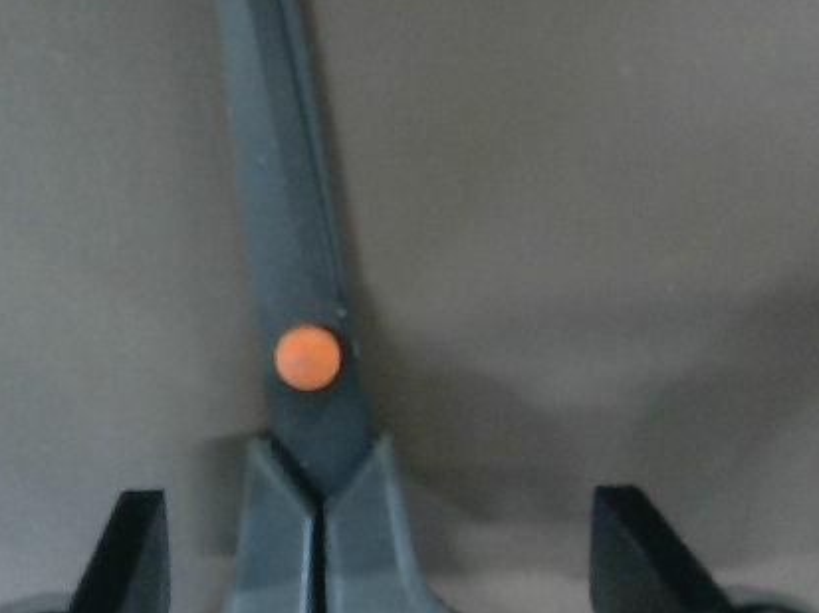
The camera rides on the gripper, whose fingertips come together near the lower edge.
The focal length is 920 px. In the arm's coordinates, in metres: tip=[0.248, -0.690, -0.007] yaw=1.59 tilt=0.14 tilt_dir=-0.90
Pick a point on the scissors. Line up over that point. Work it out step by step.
Scissors: pixel (328, 568)
Going straight down, the gripper lands at: (375, 597)
Gap right in the picture ~ -0.007 m
Gap up in the picture ~ 0.014 m
Picture right, in the arm's axes = (cos(yaw), sin(yaw)) = (cos(1.59), sin(1.59)) = (-0.019, 1.000)
Picture up, in the arm's axes = (-sin(yaw), cos(yaw)) = (-1.000, -0.019)
Move = gap right * picture right + gap up * picture up = -0.007 * (-0.019, 1.000) + 0.014 * (-1.000, -0.019) = (-0.014, -0.007) m
Target = tip + move = (0.248, -0.690) + (-0.014, -0.007) = (0.234, -0.697) m
Length of the move = sqrt((-0.014)**2 + (-0.007)**2) = 0.016 m
Already lined up (within 0.02 m)? 0.016 < 0.02, so yes
